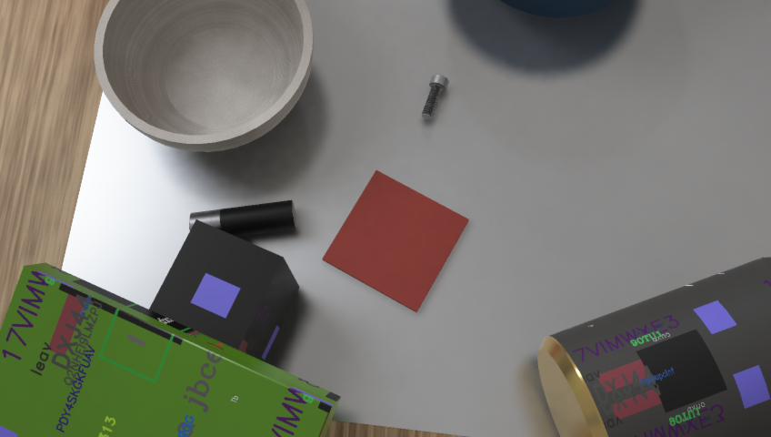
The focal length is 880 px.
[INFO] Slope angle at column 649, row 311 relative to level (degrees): 55
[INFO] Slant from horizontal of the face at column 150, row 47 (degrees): 46
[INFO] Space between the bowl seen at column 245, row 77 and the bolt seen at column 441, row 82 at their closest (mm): 61
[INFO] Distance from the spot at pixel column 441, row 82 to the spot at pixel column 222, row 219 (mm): 130
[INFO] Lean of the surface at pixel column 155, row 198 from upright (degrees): 90
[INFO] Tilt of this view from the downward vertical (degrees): 17
